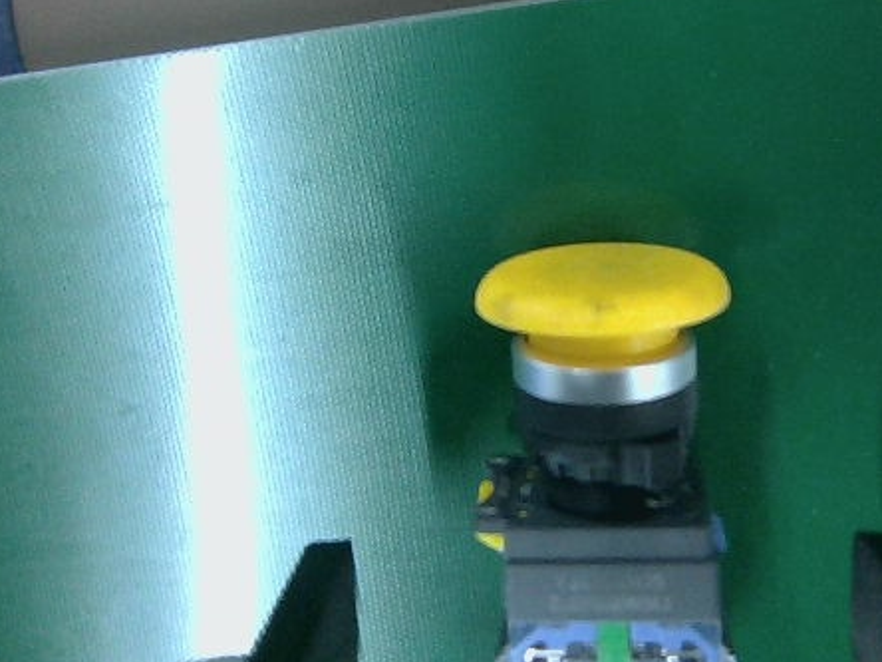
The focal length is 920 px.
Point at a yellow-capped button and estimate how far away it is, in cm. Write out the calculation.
Location: (590, 303)
Edge pixels: (475, 305), (726, 305)
Apparent span = 726 − 475 = 251 px
True span ≈ 4.2 cm
Depth = focal length × true span / apparent span = 920 × 4.2 / 251 = 15.4 cm
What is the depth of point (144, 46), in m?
0.231
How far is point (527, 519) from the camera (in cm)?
14.9
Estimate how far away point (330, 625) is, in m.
0.119
